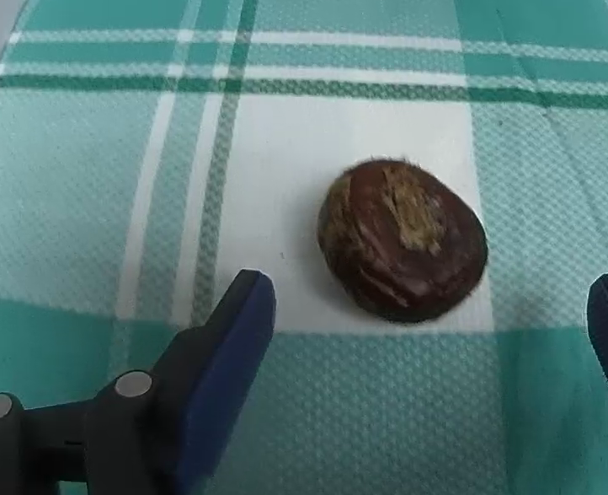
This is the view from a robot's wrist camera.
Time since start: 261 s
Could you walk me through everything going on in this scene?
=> A single roundish, dark reddish-brown object with a rough tan patch on top rests on a green and white checked cloth. The dark jaws of a gripper, at least one with a blue inner pad, come in from the left and right edges. Nothing else seems to be lying on the cloth.
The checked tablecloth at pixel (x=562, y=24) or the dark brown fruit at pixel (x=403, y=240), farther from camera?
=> checked tablecloth
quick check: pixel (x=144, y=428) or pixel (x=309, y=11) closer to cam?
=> pixel (x=144, y=428)
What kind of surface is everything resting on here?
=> It's a green and white checked cloth.
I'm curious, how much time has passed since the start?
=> 261 seconds have passed since the start.
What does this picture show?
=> It shows a dark brown, rounded object that looks like a fruit or nut on a checked cloth, with gripper jaws at either side.
